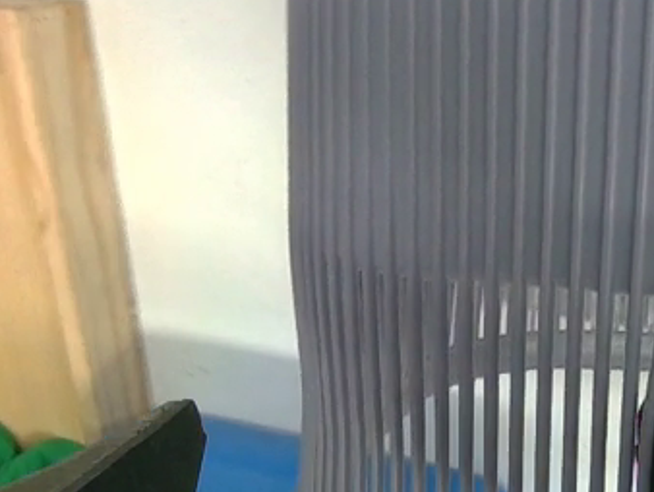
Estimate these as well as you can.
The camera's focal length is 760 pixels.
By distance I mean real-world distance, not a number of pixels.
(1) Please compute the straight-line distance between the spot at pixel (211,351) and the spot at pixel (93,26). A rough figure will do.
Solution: The distance of the spot at pixel (211,351) from the spot at pixel (93,26) is about 0.21 meters.
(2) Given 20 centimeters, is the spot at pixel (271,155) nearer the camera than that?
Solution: no
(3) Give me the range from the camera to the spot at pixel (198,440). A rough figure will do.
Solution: In this image, the depth of the spot at pixel (198,440) is roughly 0.15 meters.
